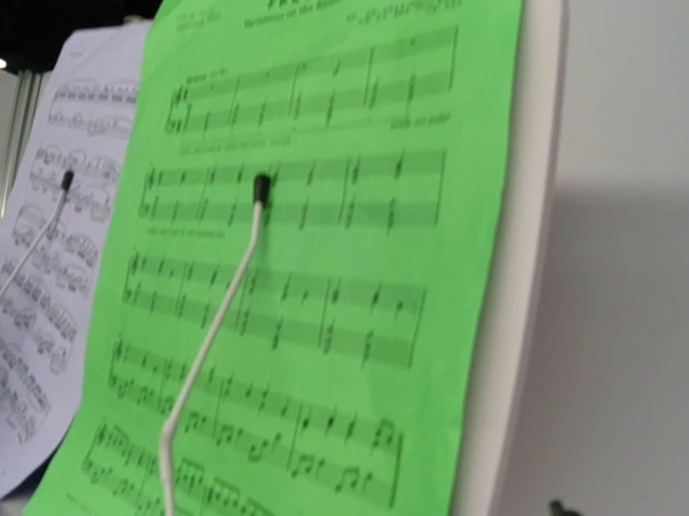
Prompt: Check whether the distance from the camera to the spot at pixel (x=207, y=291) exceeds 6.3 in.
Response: Yes

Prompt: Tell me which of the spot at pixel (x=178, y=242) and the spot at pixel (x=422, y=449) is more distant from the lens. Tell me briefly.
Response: That's the spot at pixel (x=178, y=242).

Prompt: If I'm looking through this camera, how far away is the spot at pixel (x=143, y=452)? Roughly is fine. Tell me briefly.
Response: Looks like 9 in.

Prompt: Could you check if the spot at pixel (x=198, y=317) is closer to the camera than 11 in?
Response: Yes

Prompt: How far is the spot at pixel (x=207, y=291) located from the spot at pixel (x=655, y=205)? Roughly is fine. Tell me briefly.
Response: Roughly 15 in.

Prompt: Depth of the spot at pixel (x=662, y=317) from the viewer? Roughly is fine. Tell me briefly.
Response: It's 15 in away.

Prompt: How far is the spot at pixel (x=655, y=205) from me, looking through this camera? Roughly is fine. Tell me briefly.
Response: About 17 in from the camera.

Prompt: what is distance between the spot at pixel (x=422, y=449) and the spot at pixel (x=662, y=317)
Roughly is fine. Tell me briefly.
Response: The distance is about 13 in.

